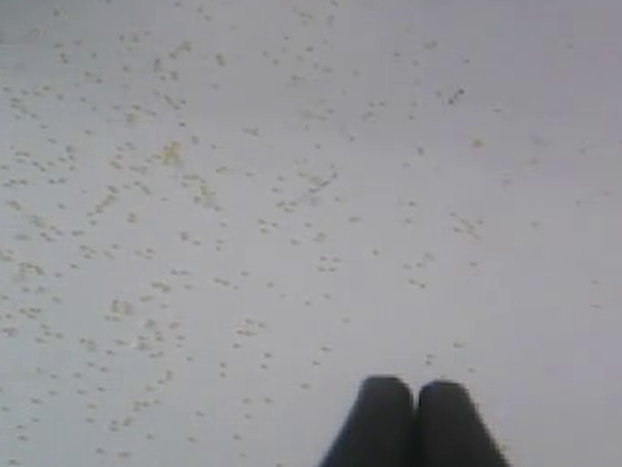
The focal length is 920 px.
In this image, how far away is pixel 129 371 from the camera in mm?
364

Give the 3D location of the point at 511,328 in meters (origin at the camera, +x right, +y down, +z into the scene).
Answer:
(0.078, 0.037, 0.354)

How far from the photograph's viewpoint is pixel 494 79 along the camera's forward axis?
380mm

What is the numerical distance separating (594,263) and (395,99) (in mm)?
106

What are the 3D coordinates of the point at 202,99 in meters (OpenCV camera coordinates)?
(-0.044, -0.055, 0.388)

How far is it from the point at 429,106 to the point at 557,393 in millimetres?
128

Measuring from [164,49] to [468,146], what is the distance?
0.133 m

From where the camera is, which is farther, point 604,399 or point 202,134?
point 202,134

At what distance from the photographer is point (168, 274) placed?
1.218 feet

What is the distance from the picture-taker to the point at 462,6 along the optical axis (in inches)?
15.28

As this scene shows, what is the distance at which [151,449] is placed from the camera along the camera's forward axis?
1.168 ft

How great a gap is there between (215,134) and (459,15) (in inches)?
4.51

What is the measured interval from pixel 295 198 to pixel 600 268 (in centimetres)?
12.6

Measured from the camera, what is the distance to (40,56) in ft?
1.304

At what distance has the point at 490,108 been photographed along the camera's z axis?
37.7cm

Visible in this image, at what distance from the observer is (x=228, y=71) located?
390 mm

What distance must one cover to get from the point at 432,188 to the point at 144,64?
0.130 meters

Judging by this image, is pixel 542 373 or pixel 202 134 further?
pixel 202 134

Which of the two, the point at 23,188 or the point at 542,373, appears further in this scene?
the point at 23,188

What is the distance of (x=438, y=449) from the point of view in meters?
0.100

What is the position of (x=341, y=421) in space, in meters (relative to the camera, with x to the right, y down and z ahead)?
(0.012, 0.072, 0.351)
